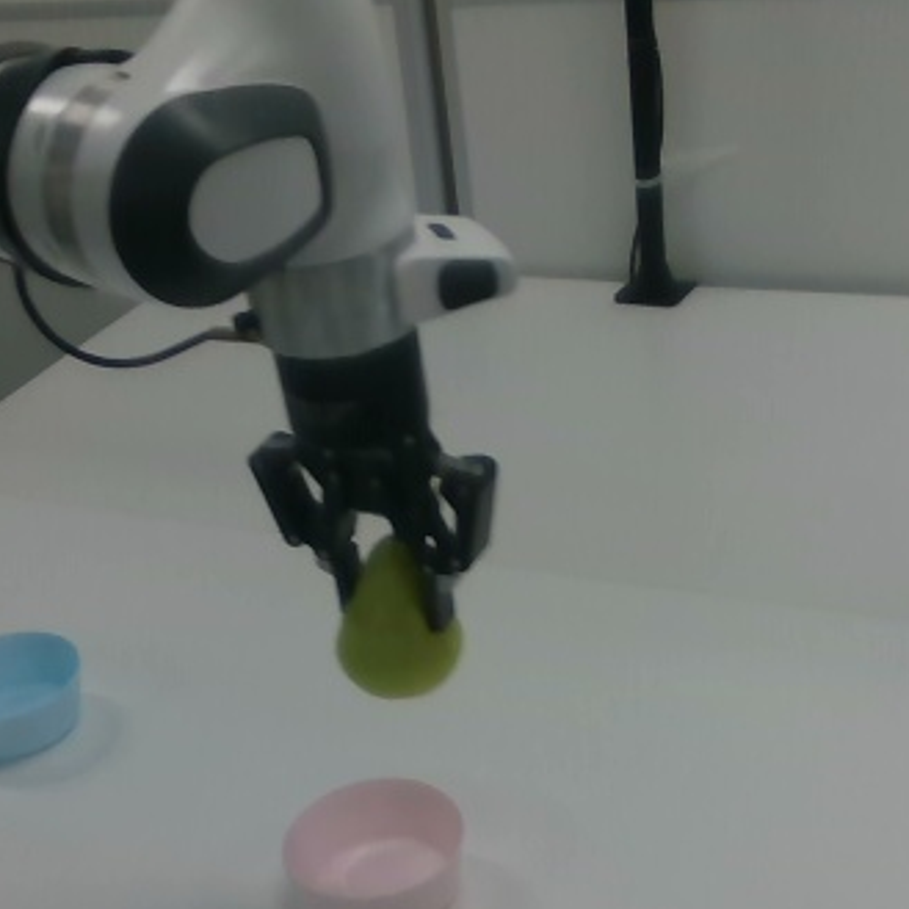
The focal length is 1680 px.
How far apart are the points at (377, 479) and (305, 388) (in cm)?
6.5
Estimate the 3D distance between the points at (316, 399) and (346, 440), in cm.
2.6
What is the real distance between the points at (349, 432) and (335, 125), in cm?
15.4
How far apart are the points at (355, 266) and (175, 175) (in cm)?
12.0
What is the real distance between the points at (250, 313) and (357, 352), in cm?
5.7
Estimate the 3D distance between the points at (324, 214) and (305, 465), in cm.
17.6
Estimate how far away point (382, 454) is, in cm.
86.2
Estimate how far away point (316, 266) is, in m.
0.78
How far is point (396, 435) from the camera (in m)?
0.84
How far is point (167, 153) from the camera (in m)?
0.68
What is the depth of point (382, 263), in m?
0.79
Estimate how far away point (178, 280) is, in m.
0.71
